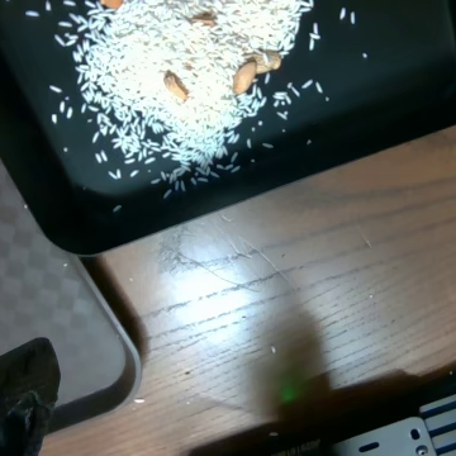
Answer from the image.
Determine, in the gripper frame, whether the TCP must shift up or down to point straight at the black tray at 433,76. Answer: up
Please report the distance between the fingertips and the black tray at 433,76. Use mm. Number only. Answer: 226
